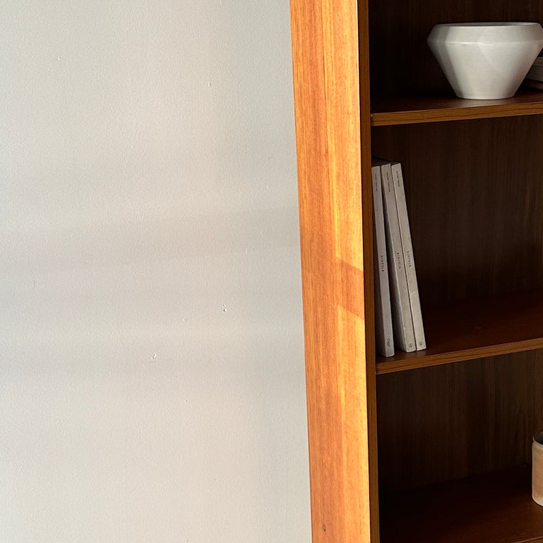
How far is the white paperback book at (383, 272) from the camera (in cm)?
156.3
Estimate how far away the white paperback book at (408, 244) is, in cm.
157.8
